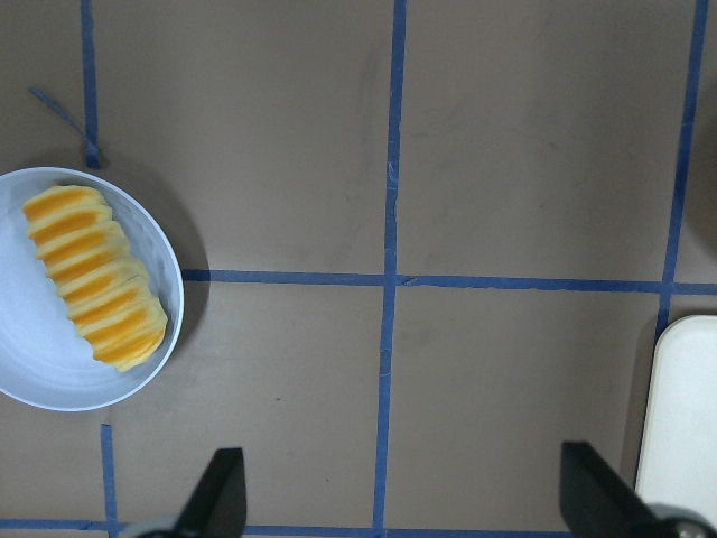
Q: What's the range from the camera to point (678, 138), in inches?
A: Roughly 16.7 in.
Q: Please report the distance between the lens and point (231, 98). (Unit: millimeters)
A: Roughly 416 mm.
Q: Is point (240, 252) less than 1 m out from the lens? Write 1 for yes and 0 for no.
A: 1
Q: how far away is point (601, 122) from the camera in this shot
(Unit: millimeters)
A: Roughly 422 mm.
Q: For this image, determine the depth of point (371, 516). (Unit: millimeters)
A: Roughly 484 mm.
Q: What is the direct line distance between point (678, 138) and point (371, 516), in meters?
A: Roughly 0.424 m.
